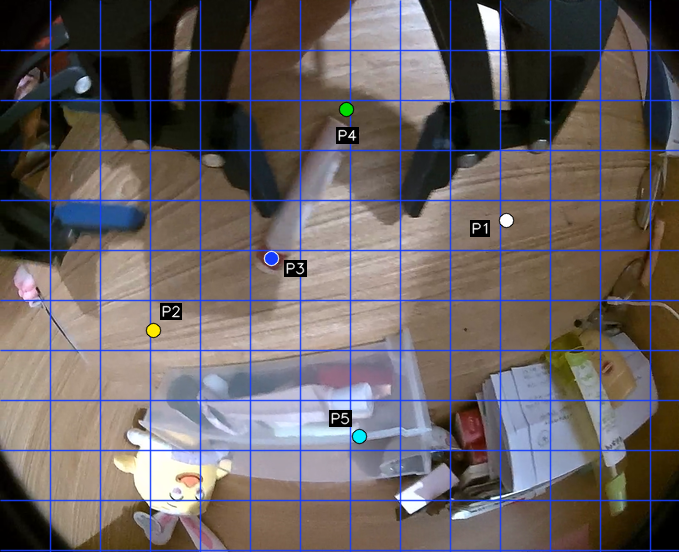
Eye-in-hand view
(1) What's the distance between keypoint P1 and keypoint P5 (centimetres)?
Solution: 15.1 cm.
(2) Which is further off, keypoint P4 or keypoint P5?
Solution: Keypoint P5.
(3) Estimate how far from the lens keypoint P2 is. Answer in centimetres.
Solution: 19.2 cm.
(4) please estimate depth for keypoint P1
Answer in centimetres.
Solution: 13.0 cm.
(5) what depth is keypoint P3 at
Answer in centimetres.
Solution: 13.4 cm.
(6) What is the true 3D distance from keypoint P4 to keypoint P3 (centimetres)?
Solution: 8.4 cm.
